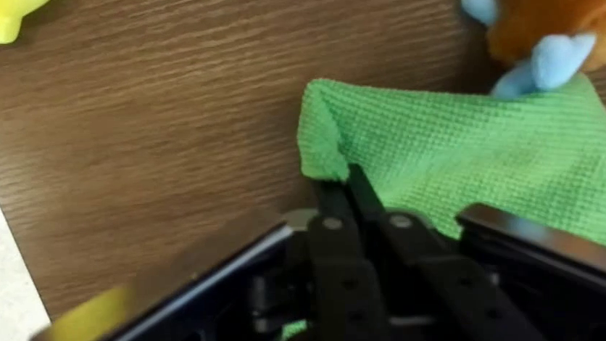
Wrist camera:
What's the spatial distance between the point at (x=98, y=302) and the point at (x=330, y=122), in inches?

3.7

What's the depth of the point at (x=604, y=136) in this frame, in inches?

7.1

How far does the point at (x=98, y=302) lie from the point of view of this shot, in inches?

3.8

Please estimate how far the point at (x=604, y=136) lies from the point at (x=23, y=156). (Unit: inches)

8.2

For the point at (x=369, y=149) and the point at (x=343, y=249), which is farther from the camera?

point at (x=369, y=149)

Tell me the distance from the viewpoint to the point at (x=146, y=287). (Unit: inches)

4.0

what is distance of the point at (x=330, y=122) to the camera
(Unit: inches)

6.6

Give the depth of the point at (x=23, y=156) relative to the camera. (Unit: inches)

8.0

